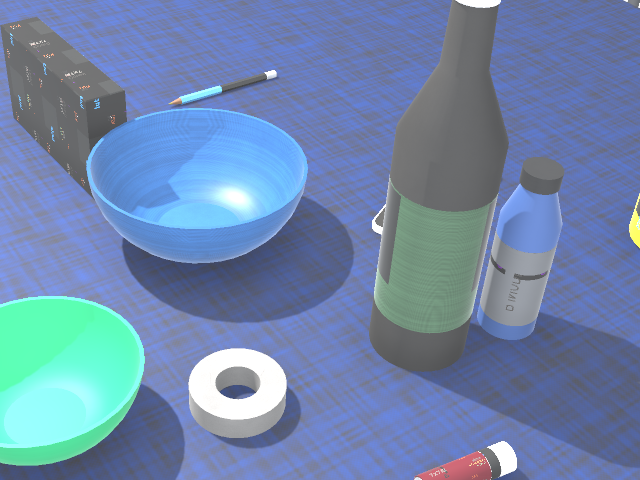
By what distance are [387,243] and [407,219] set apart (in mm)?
36

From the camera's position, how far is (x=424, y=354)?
2.358ft

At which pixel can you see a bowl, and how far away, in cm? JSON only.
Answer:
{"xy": [197, 182], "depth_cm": 88.7}

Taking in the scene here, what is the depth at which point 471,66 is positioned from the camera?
0.598 metres

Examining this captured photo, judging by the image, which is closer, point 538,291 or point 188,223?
point 538,291

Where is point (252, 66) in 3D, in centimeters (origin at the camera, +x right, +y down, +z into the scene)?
(-7.7, -19.8, 110.1)

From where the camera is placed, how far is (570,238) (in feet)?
2.881

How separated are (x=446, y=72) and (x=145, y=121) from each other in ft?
1.138

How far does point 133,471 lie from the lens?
2.094 feet

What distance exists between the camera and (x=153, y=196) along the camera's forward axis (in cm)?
86.8

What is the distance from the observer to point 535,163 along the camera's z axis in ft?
2.288

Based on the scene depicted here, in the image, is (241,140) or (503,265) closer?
(503,265)

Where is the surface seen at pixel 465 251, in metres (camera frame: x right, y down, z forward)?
(0.100, 0.008, 0.664)

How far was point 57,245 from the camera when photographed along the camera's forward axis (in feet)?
2.693

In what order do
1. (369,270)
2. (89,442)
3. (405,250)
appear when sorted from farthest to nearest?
(369,270) → (405,250) → (89,442)

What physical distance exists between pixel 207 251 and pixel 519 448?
27.8 centimetres

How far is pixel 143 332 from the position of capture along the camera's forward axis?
0.744 meters

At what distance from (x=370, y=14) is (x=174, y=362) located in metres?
0.663
